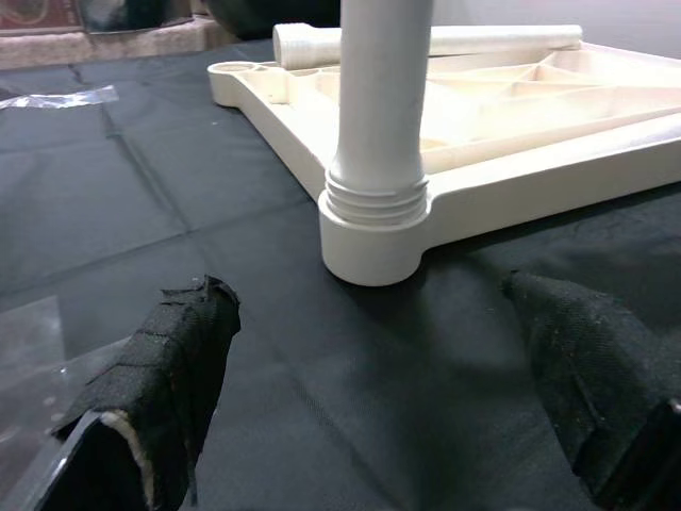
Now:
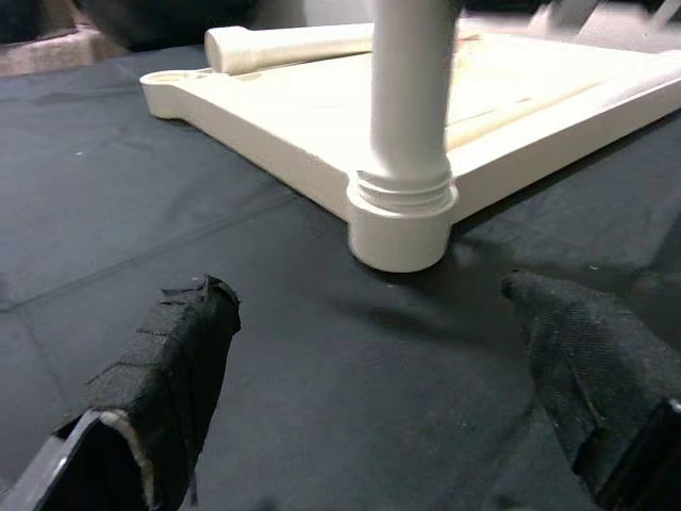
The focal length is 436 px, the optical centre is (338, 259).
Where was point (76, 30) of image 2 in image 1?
[192, 19]
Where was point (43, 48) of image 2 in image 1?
[165, 34]
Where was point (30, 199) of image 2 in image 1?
[187, 153]
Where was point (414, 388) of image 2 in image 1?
hidden
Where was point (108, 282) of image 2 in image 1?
[261, 218]
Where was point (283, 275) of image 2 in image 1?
hidden
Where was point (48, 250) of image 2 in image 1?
[209, 191]
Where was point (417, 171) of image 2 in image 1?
moved
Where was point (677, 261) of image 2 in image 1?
out of view
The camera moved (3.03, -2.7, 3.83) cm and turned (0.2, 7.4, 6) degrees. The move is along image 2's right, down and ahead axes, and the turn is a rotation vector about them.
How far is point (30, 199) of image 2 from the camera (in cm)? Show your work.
Match in image 1: (187, 153)
Lens distortion: small
With the camera's turn undone = (187, 153) rotated by (-0.2, -7.4, -6) degrees = (110, 169)
Shift in x = 110 - 30 = 80 px
Pixels from centre = 110 - 338 = -228 px
Depth = (focal length × move right - pixels from centre × move ahead) / shift = (436 × 3.03 - (-228) × 3.83) / 80 = (1321.08 - (-873.24)) / 80 = 2194.32 / 80 = 27.4 cm
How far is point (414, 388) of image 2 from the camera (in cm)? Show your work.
Match in image 1: hidden, so can't triangulate
Estimated depth ≈ 15.6 cm
